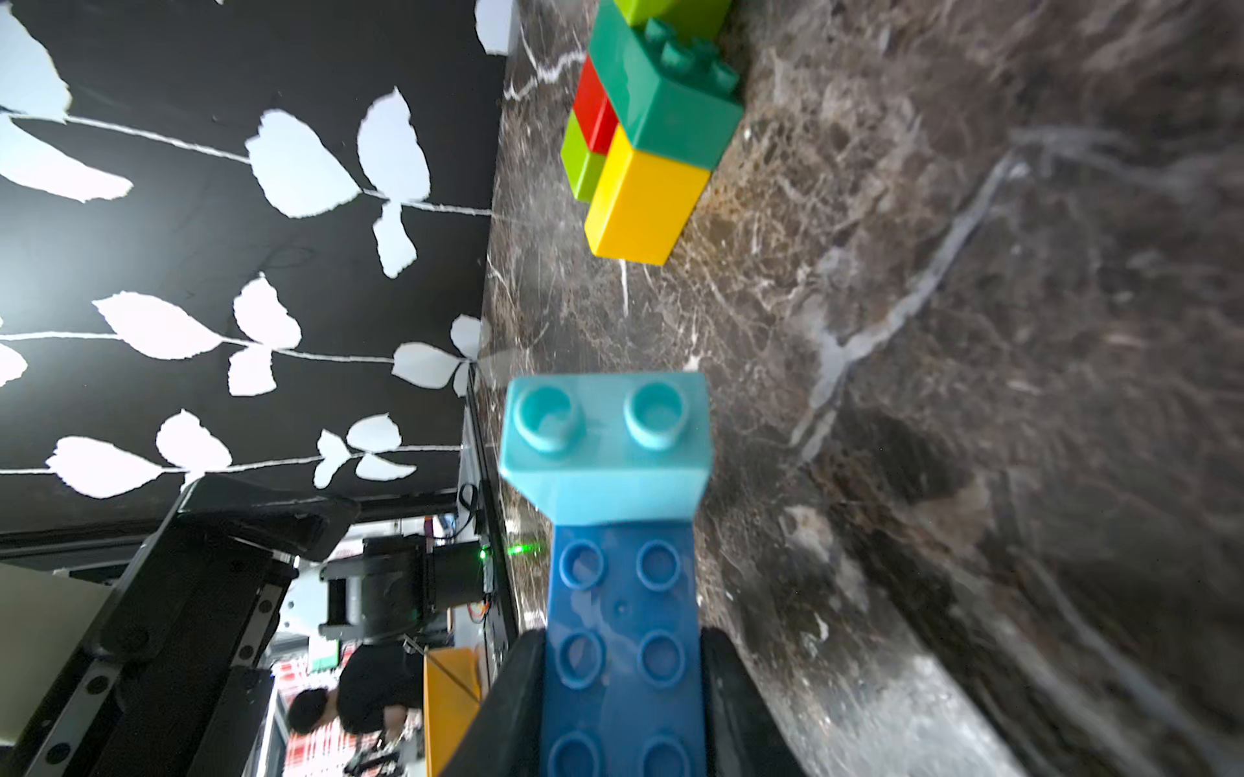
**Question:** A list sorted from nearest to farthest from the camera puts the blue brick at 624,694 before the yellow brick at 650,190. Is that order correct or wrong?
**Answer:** Correct

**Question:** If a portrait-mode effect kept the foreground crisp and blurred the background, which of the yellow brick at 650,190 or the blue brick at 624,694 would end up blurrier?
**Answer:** The yellow brick

